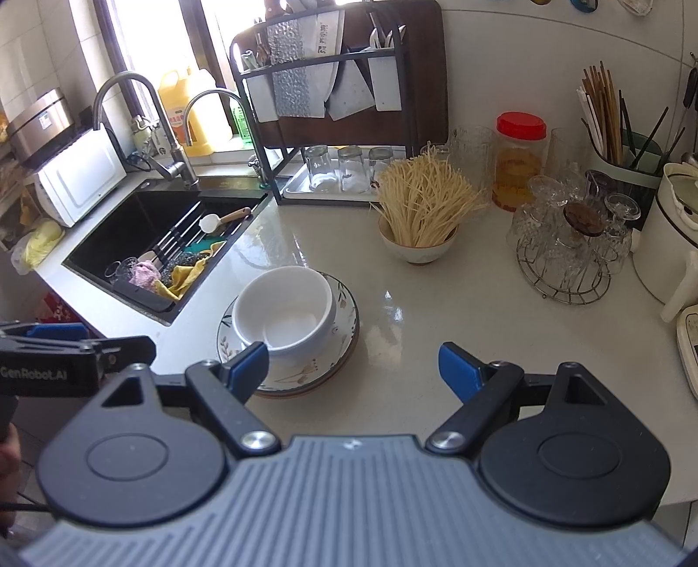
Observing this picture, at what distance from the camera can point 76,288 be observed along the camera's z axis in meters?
0.601

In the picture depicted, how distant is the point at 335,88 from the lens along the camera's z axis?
46.5 cm

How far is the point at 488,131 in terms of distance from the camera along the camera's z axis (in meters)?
0.465

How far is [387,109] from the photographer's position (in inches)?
18.05

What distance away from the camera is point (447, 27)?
0.429 metres

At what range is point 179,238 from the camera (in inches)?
28.95

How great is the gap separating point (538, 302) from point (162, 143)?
120.3 cm

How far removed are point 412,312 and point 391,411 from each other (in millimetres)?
140

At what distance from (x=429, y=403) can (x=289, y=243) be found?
365mm

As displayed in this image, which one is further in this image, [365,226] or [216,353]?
[365,226]

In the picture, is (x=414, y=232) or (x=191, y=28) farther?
(x=191, y=28)

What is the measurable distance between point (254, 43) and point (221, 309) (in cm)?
44.2

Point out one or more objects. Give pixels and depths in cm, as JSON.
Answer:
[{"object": "bowl", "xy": [286, 307], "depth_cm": 39.8}]

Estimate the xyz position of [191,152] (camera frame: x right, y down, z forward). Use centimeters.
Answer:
(-48.9, -34.8, 85.3)

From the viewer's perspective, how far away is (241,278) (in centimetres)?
52.4

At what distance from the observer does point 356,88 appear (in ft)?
1.507

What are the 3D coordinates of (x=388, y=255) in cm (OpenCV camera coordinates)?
(5.7, -1.8, 50.7)

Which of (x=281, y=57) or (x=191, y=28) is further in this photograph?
(x=191, y=28)
